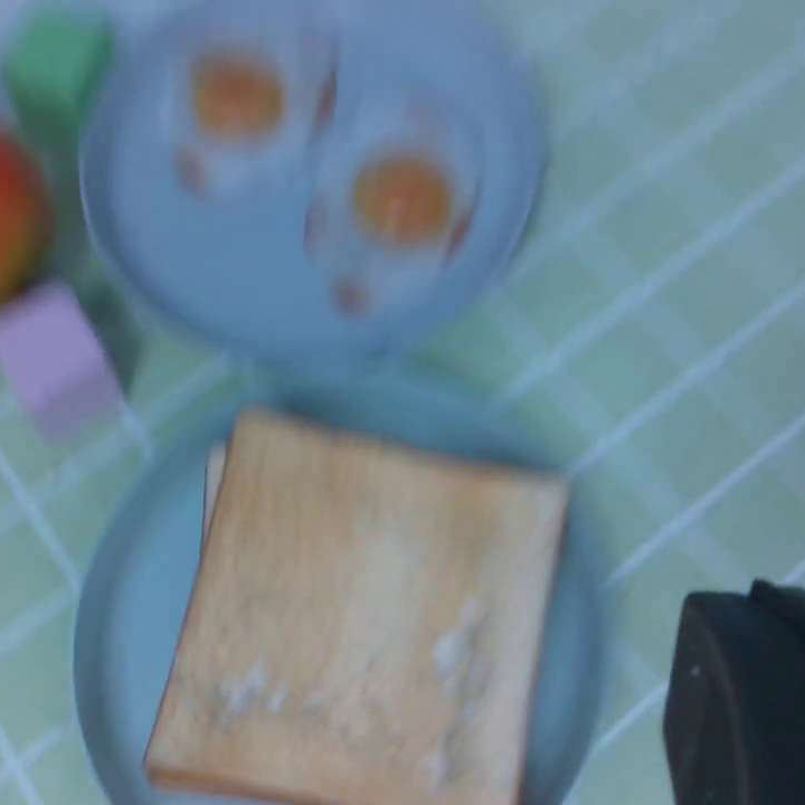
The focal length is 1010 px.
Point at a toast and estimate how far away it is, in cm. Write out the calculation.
Pixel: (354, 672)
Edge pixels: (192, 595), (534, 669)
Size in pixels = √((534 − 192)² + (669 − 595)²) = 350 px
Physical size ≈ 12.2 cm
Distance from the camera = focal length × physical size / size in pixels = 1010 × 12.2 / 350 = 35.2 cm
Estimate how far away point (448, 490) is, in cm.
37.8
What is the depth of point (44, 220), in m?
0.432
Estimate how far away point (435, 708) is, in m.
0.342
